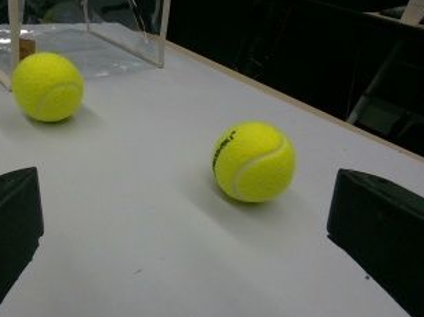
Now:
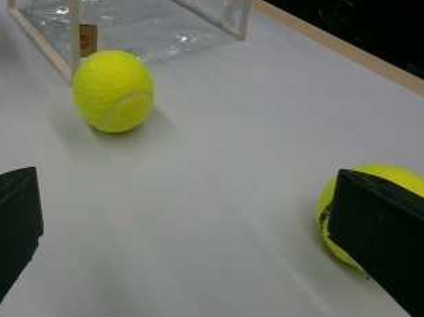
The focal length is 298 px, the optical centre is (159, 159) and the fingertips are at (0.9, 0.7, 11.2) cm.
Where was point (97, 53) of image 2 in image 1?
[34, 55]
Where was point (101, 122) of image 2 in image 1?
[37, 107]
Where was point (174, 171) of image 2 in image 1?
[101, 149]
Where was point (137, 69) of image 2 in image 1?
[68, 65]
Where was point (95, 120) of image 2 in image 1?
[31, 107]
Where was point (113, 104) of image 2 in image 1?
[48, 91]
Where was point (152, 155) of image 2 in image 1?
[82, 138]
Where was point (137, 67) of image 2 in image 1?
[68, 65]
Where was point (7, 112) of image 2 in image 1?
out of view
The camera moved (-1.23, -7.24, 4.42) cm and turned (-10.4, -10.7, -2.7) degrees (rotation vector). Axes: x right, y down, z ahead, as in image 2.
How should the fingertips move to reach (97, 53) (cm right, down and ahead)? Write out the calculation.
In image 1: (34, 55)
Lens distortion: small
Without the rotation = (34, 55) rotated by (10.4, 10.7, 2.7) degrees = (94, -7)
Parallax in y = -7 − 53 = -60 px
Pixels from centre = -7 − 159 = -166 px
Depth = (focal length × move down − pixels from centre × move ahead) / parallax = (298 × (-7.24) − (-166) × 4.42) / (-60) = (-2157.52 − (-733.72)) / (-60) = -1423.8 / (-60) = 23.7 cm
Right of the camera = (x − centre x) × depth / focal length = (97 − 159) × 23.7 / 298 = -4.9 cm
Down from the camera = (y − centre y) × depth / focal length = (53 − 159) × 23.7 / 298 = -8.4 cm
Offset = (right, down, depth) − fingertips = (-4.9, -8.4, 23.7) − (0.9, 0.7, 11.2) = (-5.8, -9.1, 12.5) cm
Is that point where the fingertips would close? no
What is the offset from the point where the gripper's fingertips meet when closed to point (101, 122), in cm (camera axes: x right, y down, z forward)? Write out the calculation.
In image 1: (37, 107)
Lens distortion: small
Without the rotation = (37, 107) rotated by (10.4, 10.7, 2.7) degrees = (98, 49)
Parallax in y = 49 − 122 = -73 px
Pixels from centre = 49 − 159 = -110 px
Depth = (focal length × move down − pixels from centre × move ahead) / parallax = (298 × (-7.24) − (-110) × 4.42) / (-73) = (-2157.52 − (-486.2)) / (-73) = -1671.32 / (-73) = 22.9 cm
Right of the camera = (x − centre x) × depth / focal length = (101 − 159) × 22.9 / 298 = -4.5 cm
Down from the camera = (y − centre y) × depth / focal length = (122 − 159) × 22.9 / 298 = -2.8 cm
Offset = (right, down, depth) − fingertips = (-4.5, -2.8, 22.9) − (0.9, 0.7, 11.2) = (-5.4, -3.5, 11.7) cm
Is that point where the fingertips would close? no
